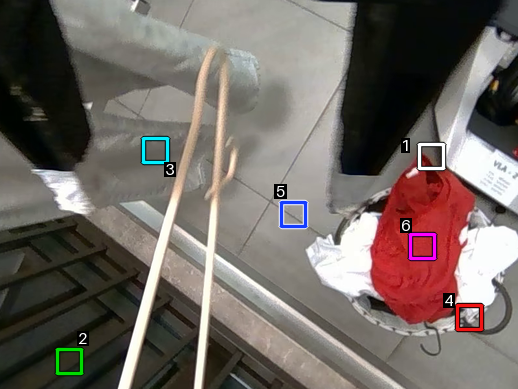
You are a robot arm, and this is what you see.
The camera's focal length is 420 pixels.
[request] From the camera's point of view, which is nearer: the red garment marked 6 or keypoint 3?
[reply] Comparing the red garment marked 6 and keypoint 3, the smaller distance from the camera belongs to keypoint 3.
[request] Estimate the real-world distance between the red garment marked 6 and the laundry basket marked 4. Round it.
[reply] The laundry basket marked 4 lies at a distance from the red garment marked 6 of about 8 inches.
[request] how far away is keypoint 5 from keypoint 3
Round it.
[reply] The vector from keypoint 3 to keypoint 5 has a length of 30 inches.
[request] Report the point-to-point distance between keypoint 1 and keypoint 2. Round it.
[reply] The vector from keypoint 1 to keypoint 2 has a length of 46 inches.
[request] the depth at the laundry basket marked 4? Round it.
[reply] Looking through the camera, the laundry basket marked 4 is about 41 inches away.
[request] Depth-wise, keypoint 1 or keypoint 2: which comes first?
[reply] Looking at keypoint 1 and keypoint 2, what sits nearer the lens is keypoint 2.
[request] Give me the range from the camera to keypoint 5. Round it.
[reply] The z-distance from the camera to keypoint 5 is 59 inches.
